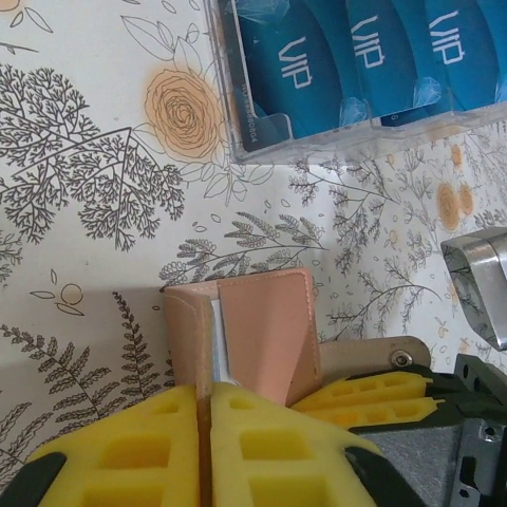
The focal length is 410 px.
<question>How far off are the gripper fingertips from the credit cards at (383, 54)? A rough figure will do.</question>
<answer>0.16 metres</answer>
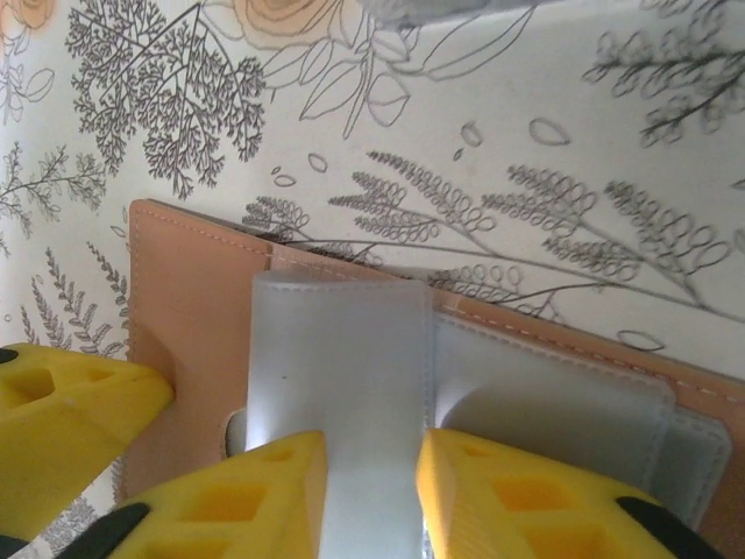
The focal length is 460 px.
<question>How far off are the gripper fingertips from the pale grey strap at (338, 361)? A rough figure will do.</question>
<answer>0.02 metres</answer>
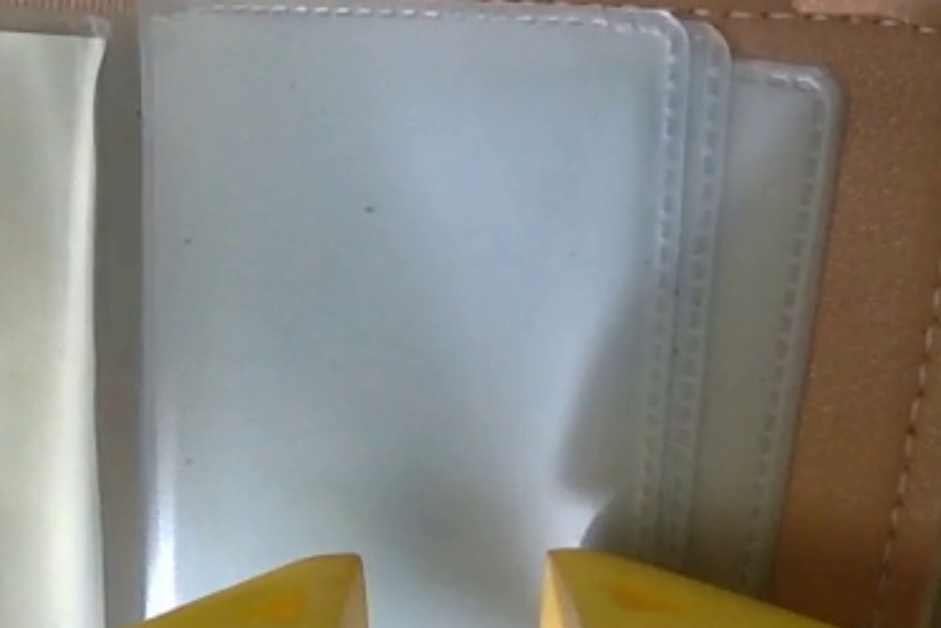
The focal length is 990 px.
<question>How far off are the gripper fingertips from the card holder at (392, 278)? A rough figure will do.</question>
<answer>0.03 metres</answer>
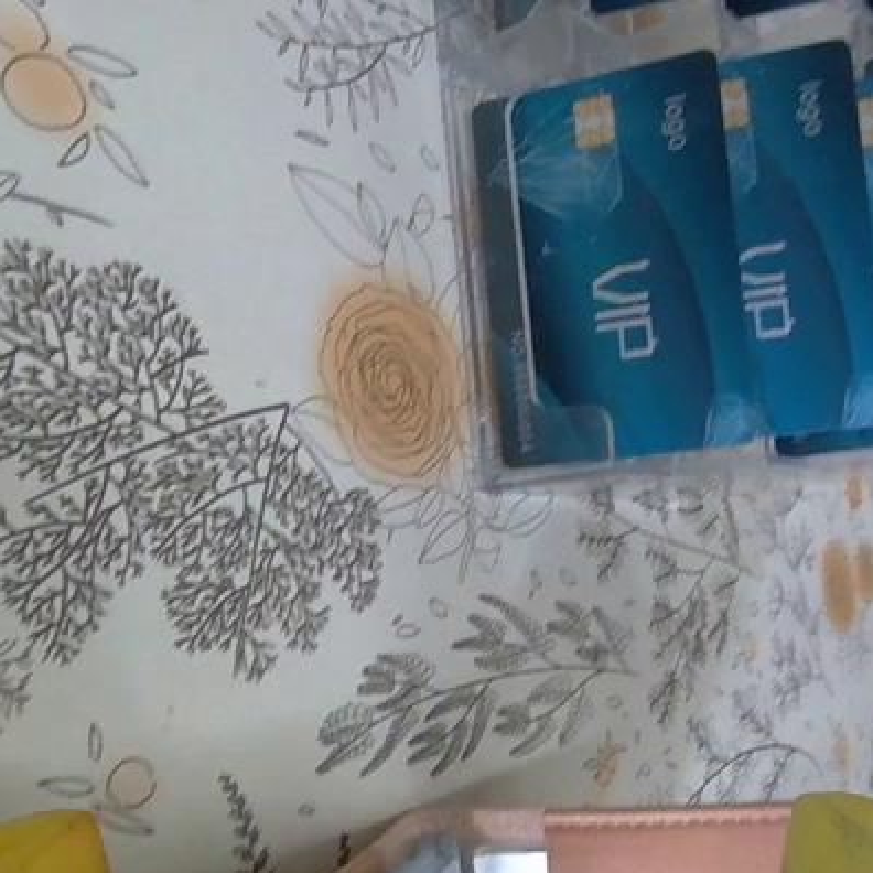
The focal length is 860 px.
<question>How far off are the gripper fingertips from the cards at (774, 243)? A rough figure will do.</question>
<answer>0.15 metres</answer>
